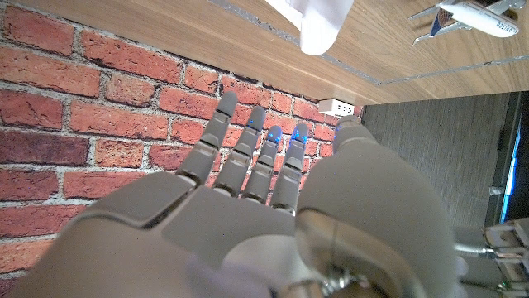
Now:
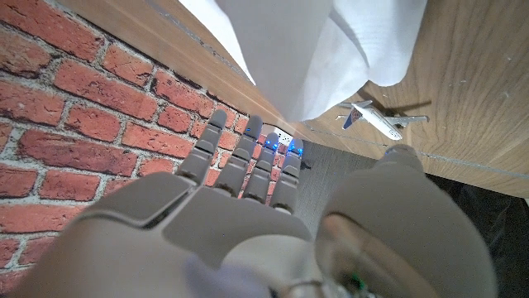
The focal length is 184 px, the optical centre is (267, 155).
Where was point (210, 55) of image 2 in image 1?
[266, 34]
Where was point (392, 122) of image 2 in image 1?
[499, 11]
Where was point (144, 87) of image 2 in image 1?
[215, 93]
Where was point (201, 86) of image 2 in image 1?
[257, 80]
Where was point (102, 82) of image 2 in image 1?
[187, 97]
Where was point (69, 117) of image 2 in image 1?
[172, 130]
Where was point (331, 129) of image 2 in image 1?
[404, 72]
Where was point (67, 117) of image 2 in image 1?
[171, 130]
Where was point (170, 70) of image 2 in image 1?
[231, 73]
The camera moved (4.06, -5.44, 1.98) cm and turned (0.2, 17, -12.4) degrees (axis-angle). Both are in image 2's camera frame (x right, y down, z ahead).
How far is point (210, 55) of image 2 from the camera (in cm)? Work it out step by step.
In image 1: (266, 34)
Lens distortion: small, but non-square pixels can throw off triangulation
Depth by eye ≈ 30.1 cm
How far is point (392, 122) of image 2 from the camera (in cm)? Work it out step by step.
In image 1: (499, 11)
Lens distortion: small, but non-square pixels can throw off triangulation
Depth by eye ≈ 25.8 cm
